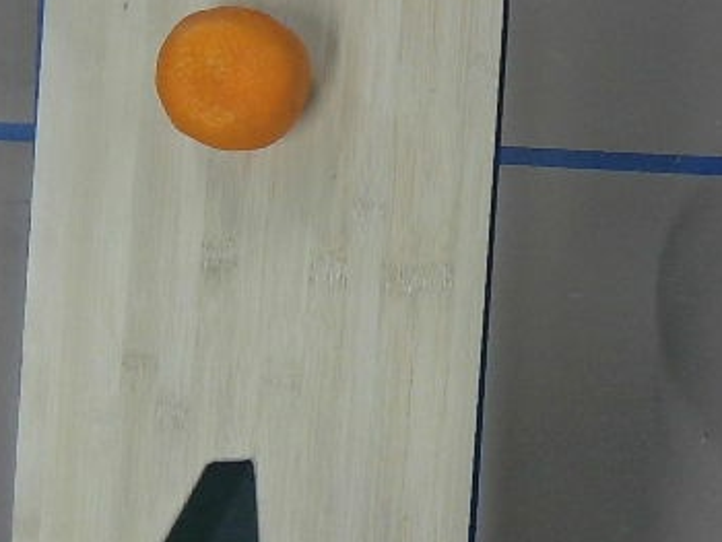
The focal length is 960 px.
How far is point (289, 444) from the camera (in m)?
0.513
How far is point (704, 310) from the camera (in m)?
0.525
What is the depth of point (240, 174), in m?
0.512
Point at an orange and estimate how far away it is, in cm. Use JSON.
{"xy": [234, 77], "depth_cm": 44.2}
